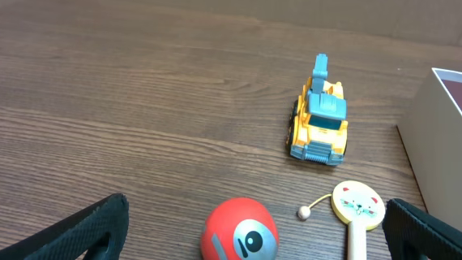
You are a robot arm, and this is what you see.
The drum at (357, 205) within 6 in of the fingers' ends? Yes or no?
no

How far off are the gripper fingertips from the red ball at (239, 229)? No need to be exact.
It's 9 cm.

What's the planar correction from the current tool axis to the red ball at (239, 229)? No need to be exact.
Shift 1 cm to the left and 8 cm down.

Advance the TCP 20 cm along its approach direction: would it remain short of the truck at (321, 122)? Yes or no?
no

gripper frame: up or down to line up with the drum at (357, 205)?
To aim directly at the drum at (357, 205), the end effector must shift, in its own frame, down.

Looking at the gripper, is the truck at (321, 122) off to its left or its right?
Should be right.

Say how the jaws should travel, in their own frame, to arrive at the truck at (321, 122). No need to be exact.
Measured from the fingertips in the gripper's own frame, the truck at (321, 122) lies 6 cm to the right, 5 cm down and 17 cm forward.

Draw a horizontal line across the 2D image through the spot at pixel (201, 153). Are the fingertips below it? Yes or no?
Yes.

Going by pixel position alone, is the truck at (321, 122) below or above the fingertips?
In the image, the truck at (321, 122) is above the fingertips.

